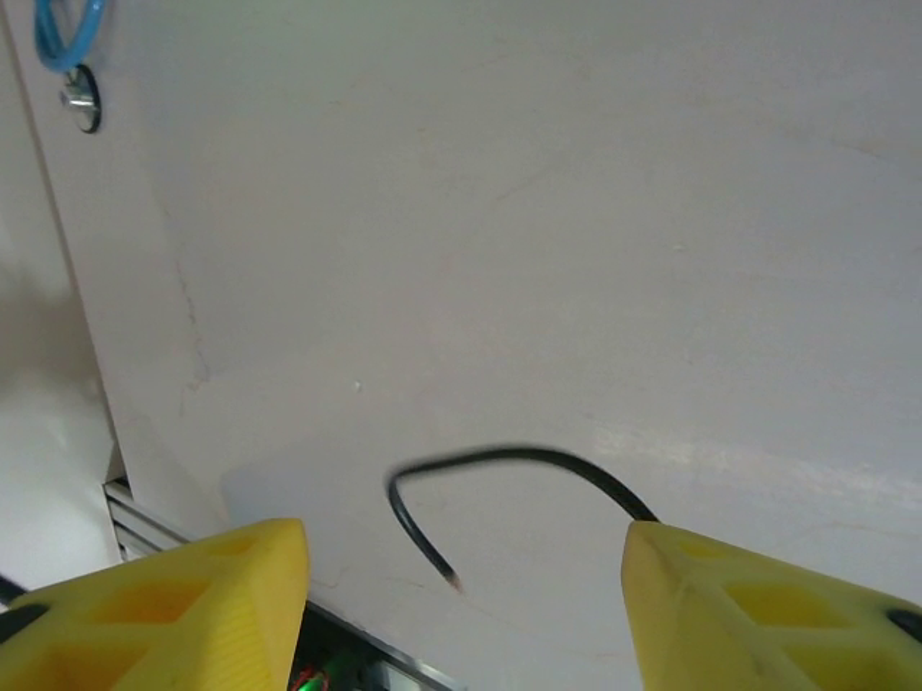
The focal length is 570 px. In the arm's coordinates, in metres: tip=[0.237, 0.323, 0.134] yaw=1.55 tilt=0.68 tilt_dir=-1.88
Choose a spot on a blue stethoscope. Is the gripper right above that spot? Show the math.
Blue stethoscope: pixel (59, 56)
Spot straight below the gripper: (689, 367)
Offset right in the image ≈ -0.411 m
Offset up in the image ≈ 0.135 m
Image right, in the arm's axes = (cos(yaw), sin(yaw)) = (cos(1.55), sin(1.55)) = (0.021, 1.000)
Image up, in the arm's axes = (-sin(yaw), cos(yaw)) = (-1.000, 0.021)
Move = offset right * image right + offset up * image up = -0.411 * (0.021, 1.000) + 0.135 * (-1.000, 0.021) = (-0.144, -0.408) m
Goal = tip + move = (0.237, 0.323) + (-0.144, -0.408) = (0.093, -0.085) m
Distance to move = sqrt((-0.144)^2 + (-0.408)^2) = 0.433 m
Lined up (within 0.02 m)? 0.433 >= 0.02, so no
